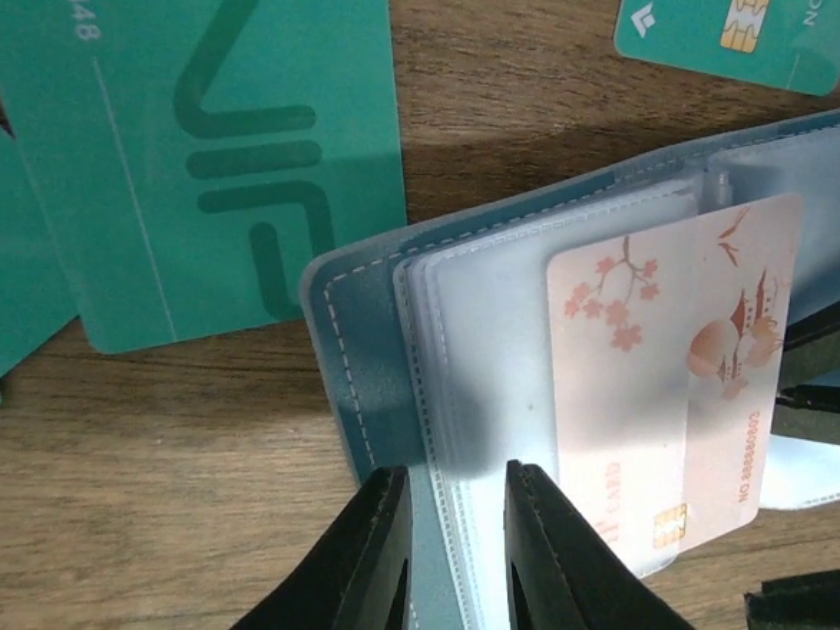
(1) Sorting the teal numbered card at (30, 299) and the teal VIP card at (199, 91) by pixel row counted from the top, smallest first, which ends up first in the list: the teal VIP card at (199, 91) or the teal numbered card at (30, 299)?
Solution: The teal VIP card
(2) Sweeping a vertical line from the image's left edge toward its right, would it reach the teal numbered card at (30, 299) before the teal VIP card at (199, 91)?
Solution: Yes
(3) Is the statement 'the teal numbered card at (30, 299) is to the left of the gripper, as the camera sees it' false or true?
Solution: True
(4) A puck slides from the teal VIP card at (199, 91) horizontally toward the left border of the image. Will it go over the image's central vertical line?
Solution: No
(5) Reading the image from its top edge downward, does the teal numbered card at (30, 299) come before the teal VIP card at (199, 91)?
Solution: No
